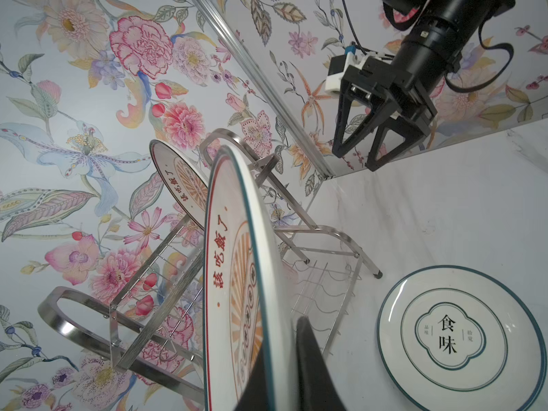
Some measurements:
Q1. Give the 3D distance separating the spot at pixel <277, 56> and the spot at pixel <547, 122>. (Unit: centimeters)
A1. 69.5 cm

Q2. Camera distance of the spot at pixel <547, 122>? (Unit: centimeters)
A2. 42.5 cm

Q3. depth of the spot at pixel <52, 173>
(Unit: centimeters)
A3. 52.7 cm

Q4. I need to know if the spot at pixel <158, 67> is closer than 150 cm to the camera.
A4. yes

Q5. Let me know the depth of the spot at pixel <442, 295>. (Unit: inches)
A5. 14.6 in

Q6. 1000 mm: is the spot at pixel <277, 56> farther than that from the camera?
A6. no

